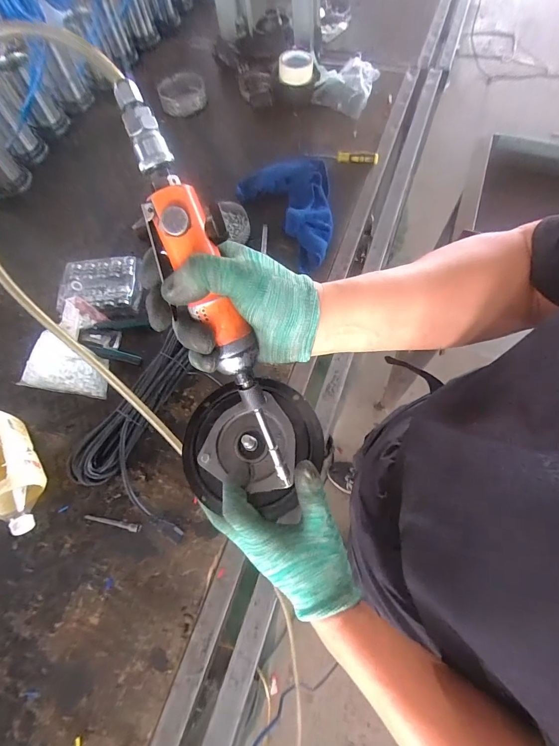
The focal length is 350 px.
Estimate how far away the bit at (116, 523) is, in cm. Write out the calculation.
Edge pixels: (84, 518), (141, 529)
Physical span ≈ 9.6 cm
Apparent span = √((141 − 84)² + (529 − 518)²) = 58 px
Depth = focal length × physical span / apparent span = 350 × 9.6 / 58 = 57.9 cm
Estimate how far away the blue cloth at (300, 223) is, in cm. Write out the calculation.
Edge pixels: (304, 157), (304, 274)
Physical span ≈ 27.7 cm
Apparent span = 274 − 157 = 117 px
Depth = focal length × physical span / apparent span = 350 × 27.7 / 117 = 82.9 cm
